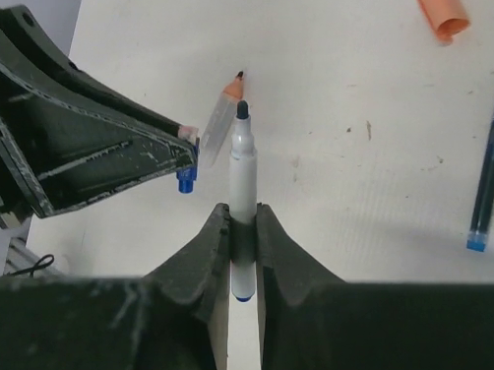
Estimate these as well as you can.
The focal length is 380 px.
Should the hand be moved left or right to match up with the orange cap located at x=440, y=4?
Pretty sure it's right.
How far ahead of the fingertips is the orange cap located at x=440, y=4, measured along the gripper's pointing direction?
The orange cap located at x=440, y=4 is 15.8 cm ahead.
Tell the distance of the fingers tips to the white pen located at x=243, y=156.
3.8 cm in a straight line.
